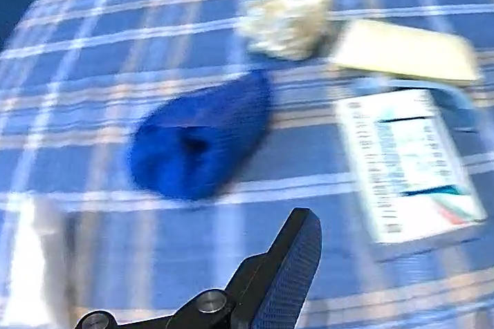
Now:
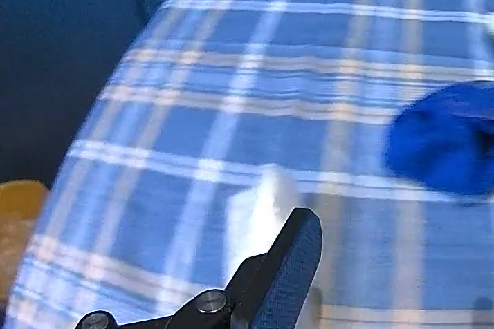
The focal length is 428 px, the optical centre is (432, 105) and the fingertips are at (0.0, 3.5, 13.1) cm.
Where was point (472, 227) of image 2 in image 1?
[198, 230]
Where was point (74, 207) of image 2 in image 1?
out of view
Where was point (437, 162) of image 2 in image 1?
[160, 173]
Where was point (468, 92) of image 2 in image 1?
[185, 102]
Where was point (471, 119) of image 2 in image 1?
[178, 129]
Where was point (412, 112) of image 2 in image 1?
[144, 128]
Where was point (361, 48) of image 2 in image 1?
[134, 71]
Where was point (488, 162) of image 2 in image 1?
[196, 167]
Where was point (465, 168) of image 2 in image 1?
[179, 176]
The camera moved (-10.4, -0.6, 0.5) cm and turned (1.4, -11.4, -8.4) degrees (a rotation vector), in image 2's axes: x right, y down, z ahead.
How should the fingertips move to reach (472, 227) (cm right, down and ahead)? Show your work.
In image 1: (198, 230)
Lens distortion: too large to triangulate
Estimated depth ≈ 19.4 cm
Right of the camera ≈ 1.9 cm
Down from the camera ≈ 5.7 cm
Offset = (right, down, depth) - fingertips = (1.9, 5.7, 19.4) - (0.0, 3.5, 13.1) = (1.9, 2.2, 6.3) cm
Is that point where the fingertips would close? no
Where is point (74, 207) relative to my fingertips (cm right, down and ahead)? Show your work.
In image 1: out of view, so can't triangulate
Estimated depth ≈ 16.3 cm
Right of the camera ≈ -19.1 cm
Down from the camera ≈ 5.4 cm
Offset = (right, down, depth) - fingertips = (-19.1, 5.4, 16.3) - (0.0, 3.5, 13.1) = (-19.1, 1.9, 3.2) cm
Is that point where the fingertips would close? no
